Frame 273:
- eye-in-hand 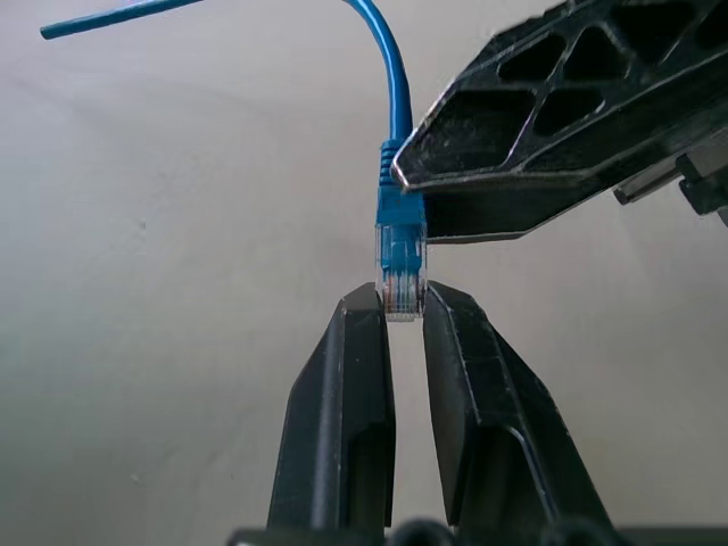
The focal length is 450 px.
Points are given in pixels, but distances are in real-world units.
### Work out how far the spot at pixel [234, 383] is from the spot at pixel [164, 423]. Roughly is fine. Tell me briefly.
Looks like 18 mm.

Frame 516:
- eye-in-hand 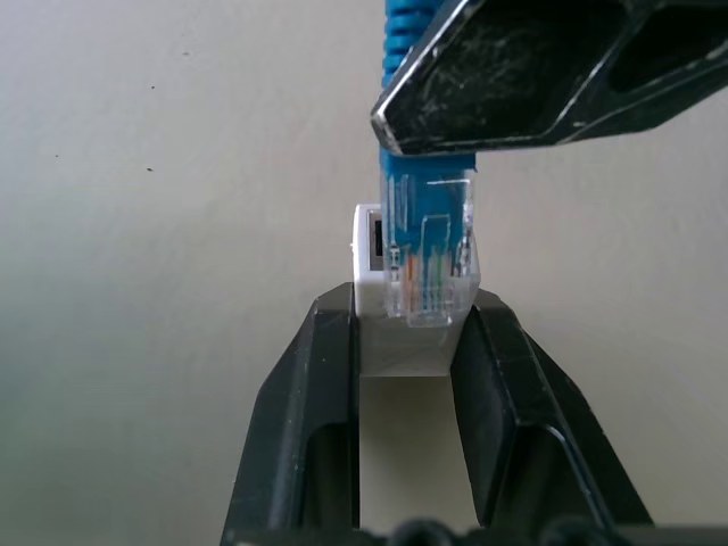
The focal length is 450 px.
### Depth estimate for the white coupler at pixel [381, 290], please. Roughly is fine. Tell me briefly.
About 72 mm from the camera.

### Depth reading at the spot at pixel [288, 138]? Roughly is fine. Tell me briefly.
Roughly 125 mm from the viewpoint.

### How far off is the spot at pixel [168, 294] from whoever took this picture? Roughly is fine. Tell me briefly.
About 104 mm from the camera.

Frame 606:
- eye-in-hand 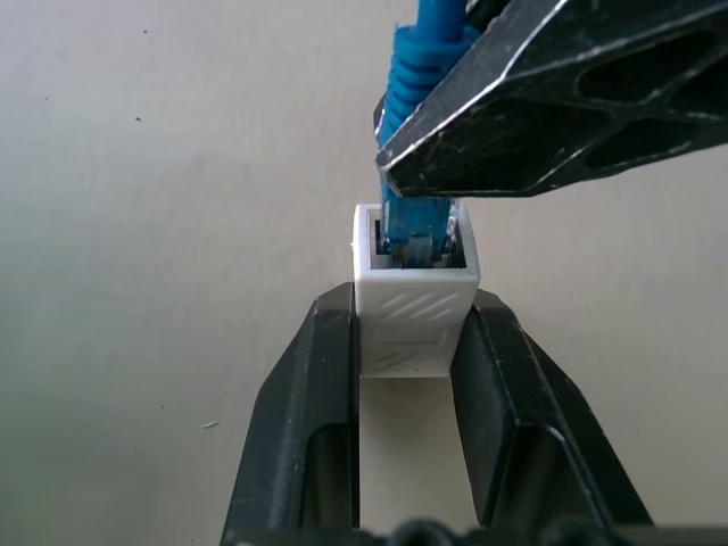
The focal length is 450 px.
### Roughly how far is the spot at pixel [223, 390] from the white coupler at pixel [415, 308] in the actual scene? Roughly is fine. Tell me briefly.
I'd say 45 mm.

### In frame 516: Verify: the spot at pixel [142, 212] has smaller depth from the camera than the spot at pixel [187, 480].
No

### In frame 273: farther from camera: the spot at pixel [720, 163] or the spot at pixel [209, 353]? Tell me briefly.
That would be the spot at pixel [209, 353].

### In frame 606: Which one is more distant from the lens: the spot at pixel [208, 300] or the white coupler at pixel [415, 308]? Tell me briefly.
The farther one is the spot at pixel [208, 300].

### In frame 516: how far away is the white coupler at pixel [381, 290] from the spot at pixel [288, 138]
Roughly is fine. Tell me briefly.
71 mm

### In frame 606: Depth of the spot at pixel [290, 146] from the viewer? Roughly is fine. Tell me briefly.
Close to 120 mm.

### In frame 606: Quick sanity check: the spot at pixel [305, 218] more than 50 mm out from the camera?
Yes

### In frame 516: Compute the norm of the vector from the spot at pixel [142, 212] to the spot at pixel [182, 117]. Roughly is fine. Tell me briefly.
I'd say 32 mm.

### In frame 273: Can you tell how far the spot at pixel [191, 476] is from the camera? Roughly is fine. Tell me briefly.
Approximately 94 mm.

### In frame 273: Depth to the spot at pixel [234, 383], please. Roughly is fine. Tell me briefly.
110 mm or so.

